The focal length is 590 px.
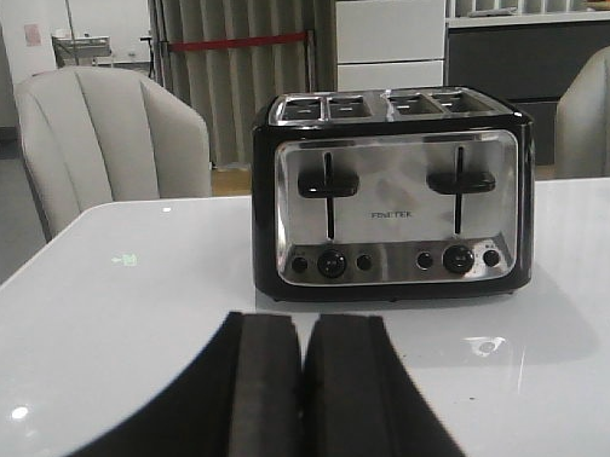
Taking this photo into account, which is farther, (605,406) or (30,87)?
(30,87)

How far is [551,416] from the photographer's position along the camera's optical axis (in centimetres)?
40.5

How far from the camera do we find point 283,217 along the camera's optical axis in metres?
0.537

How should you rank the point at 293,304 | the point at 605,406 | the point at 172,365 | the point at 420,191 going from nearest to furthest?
1. the point at 605,406
2. the point at 172,365
3. the point at 420,191
4. the point at 293,304

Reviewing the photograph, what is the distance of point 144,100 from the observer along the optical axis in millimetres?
1613

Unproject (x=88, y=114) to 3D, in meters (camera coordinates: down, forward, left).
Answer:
(-0.285, 1.486, 0.539)

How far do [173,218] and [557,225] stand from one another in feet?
1.681

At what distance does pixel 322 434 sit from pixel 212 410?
1.6cm

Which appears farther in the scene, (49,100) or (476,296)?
(49,100)

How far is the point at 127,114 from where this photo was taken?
1.567 metres

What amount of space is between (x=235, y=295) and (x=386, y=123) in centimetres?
23.1

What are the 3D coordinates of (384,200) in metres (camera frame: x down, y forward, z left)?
(-0.026, 0.533, -0.071)

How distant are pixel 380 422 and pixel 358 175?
451 millimetres

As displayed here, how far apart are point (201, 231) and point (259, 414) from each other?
718mm

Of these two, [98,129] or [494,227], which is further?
[98,129]

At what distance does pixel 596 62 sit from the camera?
5.346 feet

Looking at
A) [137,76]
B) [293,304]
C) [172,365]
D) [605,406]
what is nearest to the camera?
[605,406]

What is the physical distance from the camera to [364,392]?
90 millimetres

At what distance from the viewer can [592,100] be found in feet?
5.273

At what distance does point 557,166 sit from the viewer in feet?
5.418

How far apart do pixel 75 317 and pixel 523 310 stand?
422 millimetres

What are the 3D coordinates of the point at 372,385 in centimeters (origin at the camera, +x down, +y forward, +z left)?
(2.4, 9.2, -1.0)

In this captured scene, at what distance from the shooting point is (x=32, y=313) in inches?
23.09
